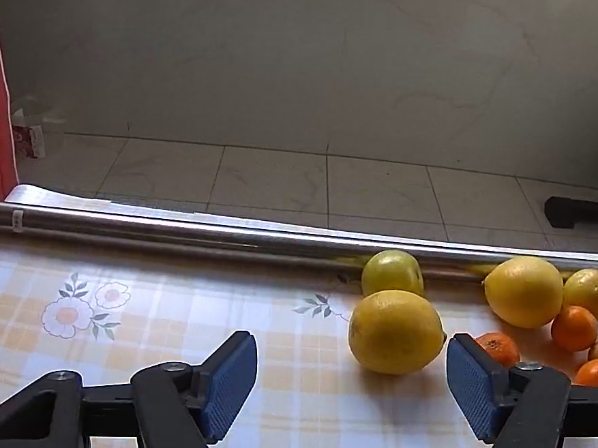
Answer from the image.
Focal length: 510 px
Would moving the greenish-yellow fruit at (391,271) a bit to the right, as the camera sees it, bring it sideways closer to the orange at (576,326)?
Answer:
Yes.
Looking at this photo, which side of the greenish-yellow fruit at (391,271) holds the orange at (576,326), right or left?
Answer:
Right.
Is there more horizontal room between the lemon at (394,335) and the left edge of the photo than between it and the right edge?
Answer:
Yes.
